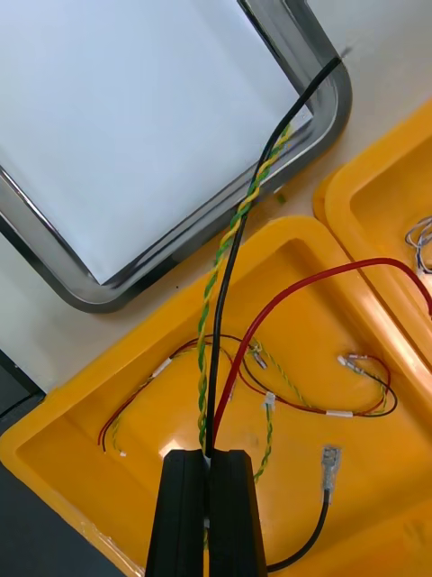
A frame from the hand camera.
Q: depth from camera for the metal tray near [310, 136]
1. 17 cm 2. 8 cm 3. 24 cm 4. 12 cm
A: 3.
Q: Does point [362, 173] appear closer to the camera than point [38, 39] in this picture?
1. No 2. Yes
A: 2.
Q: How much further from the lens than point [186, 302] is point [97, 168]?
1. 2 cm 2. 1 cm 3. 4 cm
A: 3.
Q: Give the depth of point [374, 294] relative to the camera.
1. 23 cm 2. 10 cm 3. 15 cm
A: 1.
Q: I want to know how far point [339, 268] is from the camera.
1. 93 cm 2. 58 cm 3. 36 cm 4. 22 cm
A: 4.
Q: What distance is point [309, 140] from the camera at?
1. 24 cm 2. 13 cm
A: 1.
